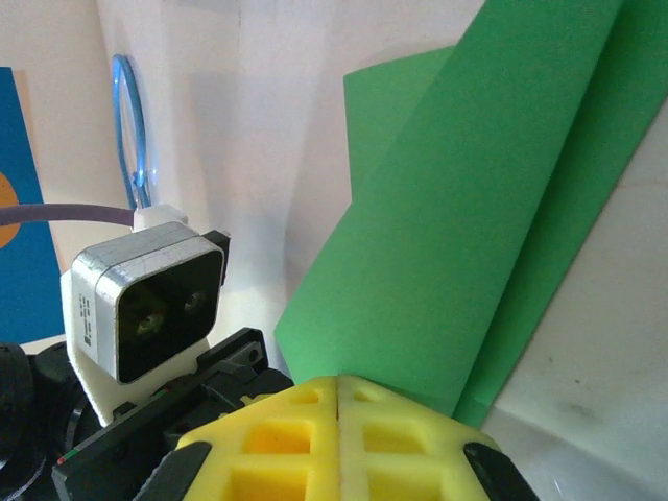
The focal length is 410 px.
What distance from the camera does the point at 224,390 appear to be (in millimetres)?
158

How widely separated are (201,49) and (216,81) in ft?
0.098

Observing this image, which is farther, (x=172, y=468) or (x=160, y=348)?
(x=160, y=348)

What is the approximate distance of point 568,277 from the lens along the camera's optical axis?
0.247 ft

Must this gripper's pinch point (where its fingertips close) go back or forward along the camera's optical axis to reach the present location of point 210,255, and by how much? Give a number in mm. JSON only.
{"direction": "forward", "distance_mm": 44}

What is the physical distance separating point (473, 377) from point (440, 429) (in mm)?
32

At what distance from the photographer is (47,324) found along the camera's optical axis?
2.111 ft

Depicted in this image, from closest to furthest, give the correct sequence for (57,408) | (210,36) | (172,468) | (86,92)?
1. (172,468)
2. (57,408)
3. (210,36)
4. (86,92)

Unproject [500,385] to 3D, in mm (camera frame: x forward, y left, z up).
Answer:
(92, -38, -30)

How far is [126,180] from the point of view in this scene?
59.8cm

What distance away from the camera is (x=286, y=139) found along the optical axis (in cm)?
16.3

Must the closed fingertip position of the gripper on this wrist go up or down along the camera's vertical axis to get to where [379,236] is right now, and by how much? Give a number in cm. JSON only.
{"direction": "up", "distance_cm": 3.7}

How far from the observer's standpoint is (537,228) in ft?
0.252

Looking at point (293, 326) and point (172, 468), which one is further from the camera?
point (293, 326)

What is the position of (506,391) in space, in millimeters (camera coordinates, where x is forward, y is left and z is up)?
(92, -40, -32)

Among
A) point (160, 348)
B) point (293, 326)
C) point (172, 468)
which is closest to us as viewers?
point (172, 468)

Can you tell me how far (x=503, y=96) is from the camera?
0.070 metres

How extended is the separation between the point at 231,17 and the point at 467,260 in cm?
17.0

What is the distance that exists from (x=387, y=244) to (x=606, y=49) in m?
0.049

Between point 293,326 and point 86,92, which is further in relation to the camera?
point 86,92

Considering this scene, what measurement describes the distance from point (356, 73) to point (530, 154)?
6.3 centimetres

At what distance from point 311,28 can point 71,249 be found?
26.04 inches

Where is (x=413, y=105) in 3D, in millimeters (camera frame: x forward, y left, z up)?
(97, -20, 34)

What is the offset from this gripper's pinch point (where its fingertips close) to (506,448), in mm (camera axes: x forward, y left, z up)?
(1, -40, -13)

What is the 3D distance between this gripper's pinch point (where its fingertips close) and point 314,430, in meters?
0.026

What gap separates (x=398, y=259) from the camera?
87mm

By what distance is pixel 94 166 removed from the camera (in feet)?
2.148
